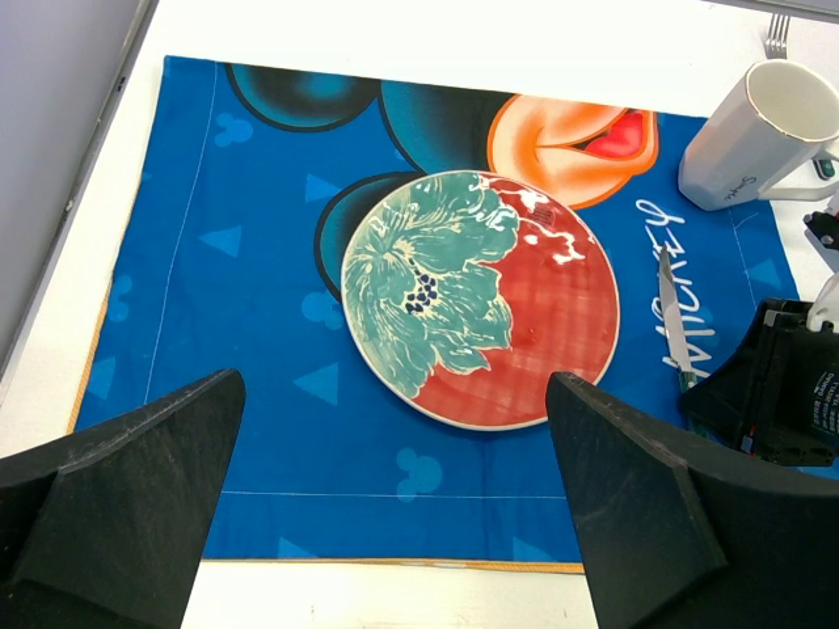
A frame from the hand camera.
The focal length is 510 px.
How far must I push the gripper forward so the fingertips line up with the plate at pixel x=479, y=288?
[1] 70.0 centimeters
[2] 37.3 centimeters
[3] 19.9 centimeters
[3]
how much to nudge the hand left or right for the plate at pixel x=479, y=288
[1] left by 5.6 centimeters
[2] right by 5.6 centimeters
[2]
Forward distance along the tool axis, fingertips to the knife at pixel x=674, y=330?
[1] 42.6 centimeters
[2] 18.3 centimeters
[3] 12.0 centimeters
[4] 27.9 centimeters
[2]
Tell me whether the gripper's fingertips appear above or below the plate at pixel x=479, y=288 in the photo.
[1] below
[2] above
[1]
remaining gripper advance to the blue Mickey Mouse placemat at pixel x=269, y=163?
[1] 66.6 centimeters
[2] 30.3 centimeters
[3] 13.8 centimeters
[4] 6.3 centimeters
[2]
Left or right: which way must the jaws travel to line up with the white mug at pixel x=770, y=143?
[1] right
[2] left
[1]
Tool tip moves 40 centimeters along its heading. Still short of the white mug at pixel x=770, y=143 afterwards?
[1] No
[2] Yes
[1]
